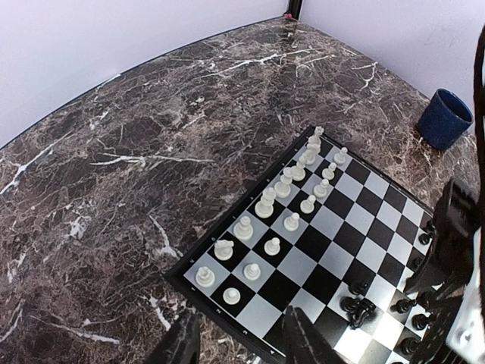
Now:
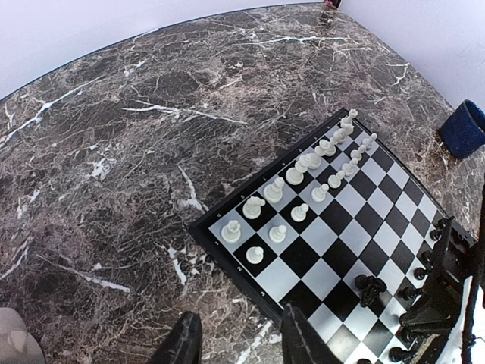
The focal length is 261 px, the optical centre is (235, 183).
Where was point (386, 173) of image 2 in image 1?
[363, 185]
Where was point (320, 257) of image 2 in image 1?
[301, 287]
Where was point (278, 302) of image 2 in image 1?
[262, 338]
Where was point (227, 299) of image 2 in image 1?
[213, 341]
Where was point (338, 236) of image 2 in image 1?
[317, 263]
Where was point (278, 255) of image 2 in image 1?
[256, 292]
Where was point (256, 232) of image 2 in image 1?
[231, 272]
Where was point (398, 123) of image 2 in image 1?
[372, 128]
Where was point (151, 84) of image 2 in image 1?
[116, 135]
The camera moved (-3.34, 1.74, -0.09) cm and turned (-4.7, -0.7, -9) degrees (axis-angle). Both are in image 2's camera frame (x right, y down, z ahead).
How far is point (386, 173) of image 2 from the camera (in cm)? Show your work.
In image 1: (363, 185)
Lens distortion: too large to triangulate
Estimated depth ≈ 30.7 cm
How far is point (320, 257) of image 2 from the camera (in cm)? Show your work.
In image 1: (301, 287)
Lens distortion: too large to triangulate
Estimated depth ≈ 24.4 cm
